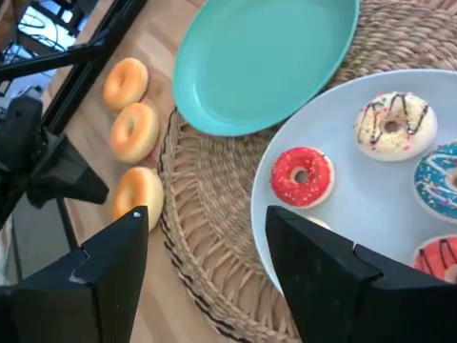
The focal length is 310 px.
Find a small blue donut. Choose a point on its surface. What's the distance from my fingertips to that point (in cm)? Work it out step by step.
Where the fingertips would meet: pixel (213, 221), depth ≈ 10.9 cm
Small blue donut: pixel (453, 170), depth ≈ 18.4 cm
Forward = object depth - fingertip depth = 18.4 - 10.9 = 7.5 cm
Right of the fingertips ≈ 15.1 cm
Down from the fingertips ≈ -1.8 cm
Straight-line distance = sqrt(forward^2 + right^2 + down^2) = sqrt(7.5^2 + 15.1^2 + (-1.8)^2) = 17.0 cm
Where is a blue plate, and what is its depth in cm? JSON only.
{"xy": [265, 47], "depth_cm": 32.5}
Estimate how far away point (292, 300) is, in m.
0.090
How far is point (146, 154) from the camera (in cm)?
41.2
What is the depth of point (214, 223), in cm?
31.5
